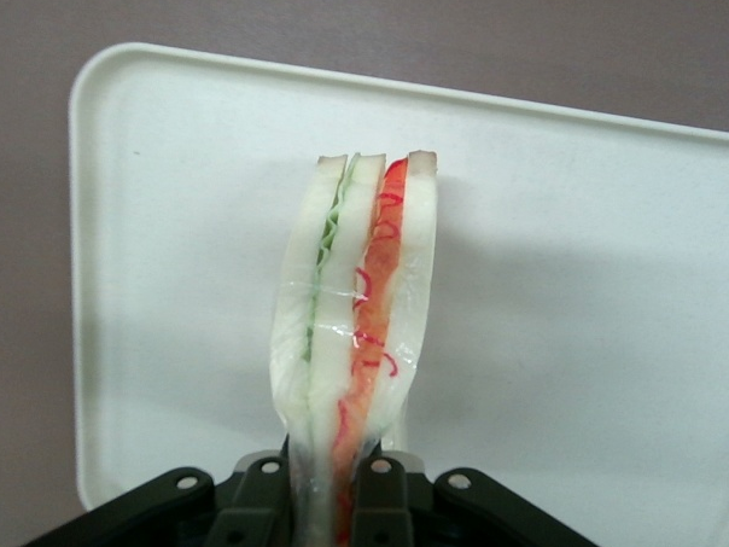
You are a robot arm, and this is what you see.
Distance of point <7, 374> from the lens? A rough figure will do.

Roughly 0.27 metres.

Distance of the tray at <613, 347> from the lens? A rough figure will do.

Roughly 0.24 metres.

Distance of point <152, 418> from the lens? A rough figure will do.

Roughly 0.27 metres.

Distance of the sandwich at <354, 335> from the lens? A rough figure will do.

Roughly 0.13 metres.

Distance of point <196, 104> from the lens? A rough figure will do.

Roughly 0.22 metres.

Distance of point <490, 111> from the lens? A rough figure will do.

Roughly 0.22 metres.

